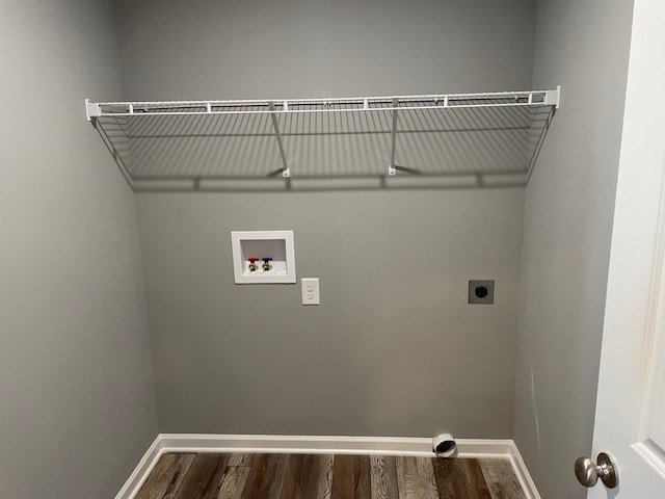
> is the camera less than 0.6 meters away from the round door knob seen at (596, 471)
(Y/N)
N.
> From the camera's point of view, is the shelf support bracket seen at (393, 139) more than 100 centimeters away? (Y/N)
Y.
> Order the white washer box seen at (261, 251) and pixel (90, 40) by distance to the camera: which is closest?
Pixel (90, 40).
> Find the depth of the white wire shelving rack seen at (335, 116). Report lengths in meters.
Approx. 1.706 meters.
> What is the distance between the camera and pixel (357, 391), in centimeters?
Approx. 192.9 centimeters.
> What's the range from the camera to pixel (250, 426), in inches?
Approx. 78.4 inches.
